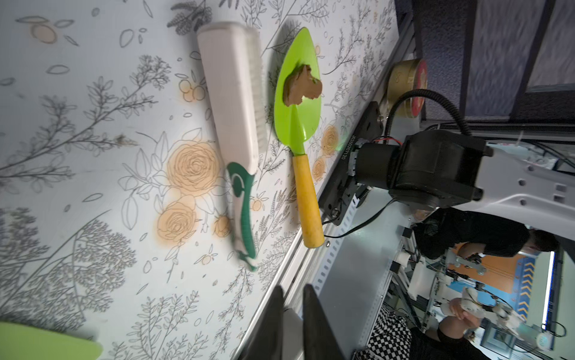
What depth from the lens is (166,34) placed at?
0.127 m

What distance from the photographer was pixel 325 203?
0.288 meters

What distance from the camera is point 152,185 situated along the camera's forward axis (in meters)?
0.137

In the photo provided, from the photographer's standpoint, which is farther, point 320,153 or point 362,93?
point 362,93

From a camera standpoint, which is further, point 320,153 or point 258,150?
point 320,153

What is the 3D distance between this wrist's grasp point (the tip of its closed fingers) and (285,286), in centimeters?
19.4

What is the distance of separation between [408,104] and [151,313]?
43.6cm

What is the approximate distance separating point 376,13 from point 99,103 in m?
0.363

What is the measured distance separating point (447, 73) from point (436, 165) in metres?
0.365

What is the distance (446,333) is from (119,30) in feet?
3.903

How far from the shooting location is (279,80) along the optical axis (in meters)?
0.184

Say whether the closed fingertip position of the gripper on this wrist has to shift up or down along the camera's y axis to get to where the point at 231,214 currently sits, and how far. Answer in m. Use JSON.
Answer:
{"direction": "up", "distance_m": 0.020}

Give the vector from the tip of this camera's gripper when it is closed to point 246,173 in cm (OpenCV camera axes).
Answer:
(-3.4, -5.5, 6.2)

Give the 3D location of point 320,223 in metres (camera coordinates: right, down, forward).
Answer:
(0.035, 0.049, 0.234)

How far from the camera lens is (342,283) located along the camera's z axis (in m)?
0.398

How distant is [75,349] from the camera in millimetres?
117

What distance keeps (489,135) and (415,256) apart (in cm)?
48.4

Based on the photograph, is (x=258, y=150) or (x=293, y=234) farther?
(x=293, y=234)

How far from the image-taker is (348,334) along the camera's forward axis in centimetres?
48.3

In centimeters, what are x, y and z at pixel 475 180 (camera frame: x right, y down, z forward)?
(20.0, 0.1, 21.9)

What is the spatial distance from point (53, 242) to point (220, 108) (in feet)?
0.383

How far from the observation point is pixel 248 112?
140mm

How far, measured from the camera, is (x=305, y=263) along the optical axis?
29.3 centimetres

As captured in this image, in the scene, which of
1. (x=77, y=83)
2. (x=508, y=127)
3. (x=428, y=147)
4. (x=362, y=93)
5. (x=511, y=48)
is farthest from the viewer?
(x=508, y=127)

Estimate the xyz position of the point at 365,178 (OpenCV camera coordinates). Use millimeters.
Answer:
(111, -1, 302)

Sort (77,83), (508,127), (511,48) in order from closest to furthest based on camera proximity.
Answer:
(77,83) < (511,48) < (508,127)

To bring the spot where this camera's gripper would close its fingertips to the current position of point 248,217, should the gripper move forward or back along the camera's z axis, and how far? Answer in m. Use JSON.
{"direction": "forward", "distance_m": 0.078}
